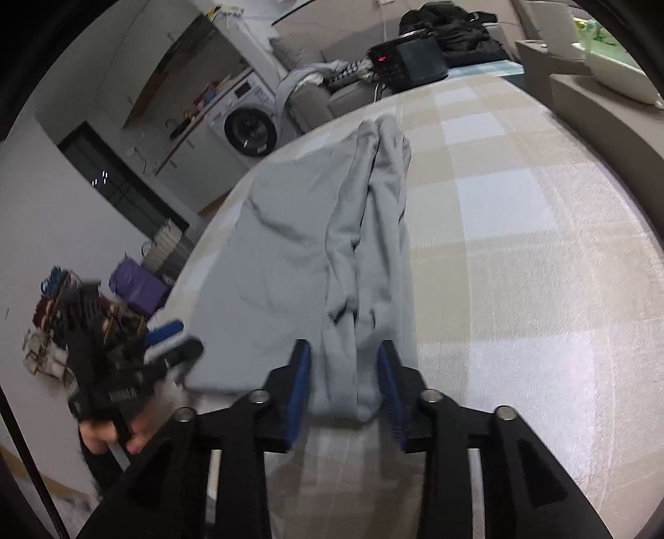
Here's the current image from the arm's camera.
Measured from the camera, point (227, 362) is 7.4 in away.
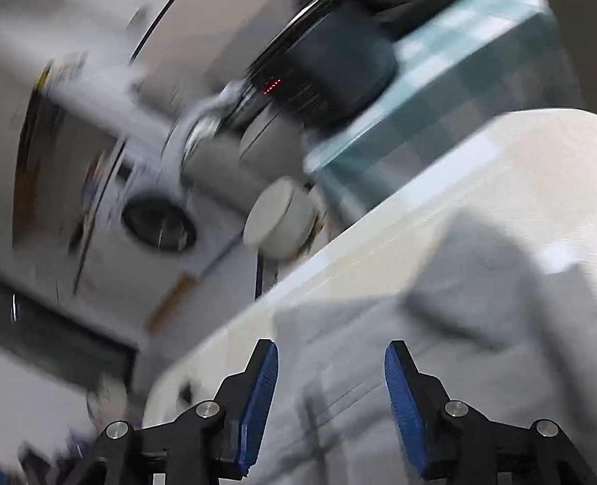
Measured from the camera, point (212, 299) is 77.8 in away.
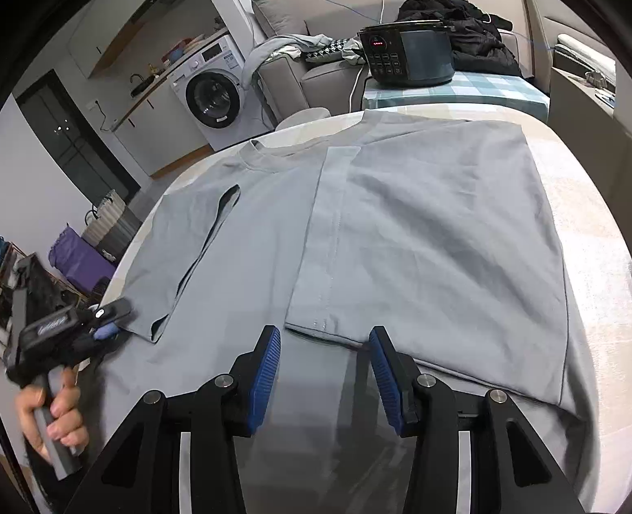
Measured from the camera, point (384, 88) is 27.2 in away.
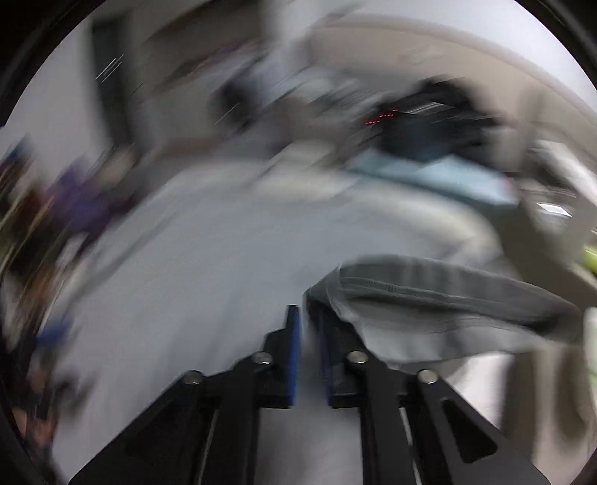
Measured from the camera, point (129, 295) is 10.3 in away.
